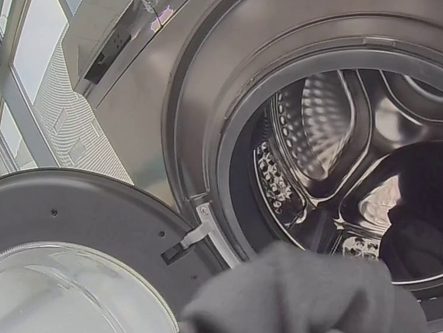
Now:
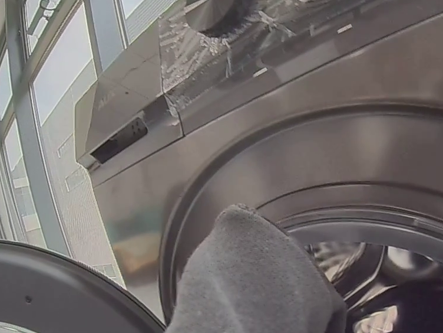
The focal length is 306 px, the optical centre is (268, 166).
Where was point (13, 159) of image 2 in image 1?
[14, 145]
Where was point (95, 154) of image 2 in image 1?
[89, 76]
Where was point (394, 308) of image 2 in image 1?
[392, 183]
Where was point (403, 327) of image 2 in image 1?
[405, 201]
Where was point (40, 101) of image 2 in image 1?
[25, 79]
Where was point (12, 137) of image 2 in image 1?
[6, 123]
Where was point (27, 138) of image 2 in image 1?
[21, 117]
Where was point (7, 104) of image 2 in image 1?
out of view
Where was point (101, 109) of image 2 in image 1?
[86, 34]
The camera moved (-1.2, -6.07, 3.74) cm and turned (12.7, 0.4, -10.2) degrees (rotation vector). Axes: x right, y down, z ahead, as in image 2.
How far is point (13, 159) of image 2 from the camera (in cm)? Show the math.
In image 1: (14, 145)
Lens distortion: too large to triangulate
Depth ≈ 265.8 cm
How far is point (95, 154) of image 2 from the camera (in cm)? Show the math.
In image 1: (89, 76)
Lens distortion: too large to triangulate
Depth ≈ 33.6 cm
